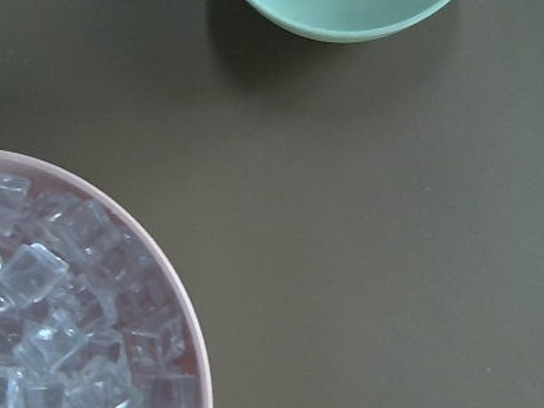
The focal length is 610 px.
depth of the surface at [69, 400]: 26.5 cm
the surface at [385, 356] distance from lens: 32.3 cm
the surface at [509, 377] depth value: 32.0 cm
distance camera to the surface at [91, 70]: 33.5 cm
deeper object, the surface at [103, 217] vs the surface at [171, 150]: the surface at [171, 150]
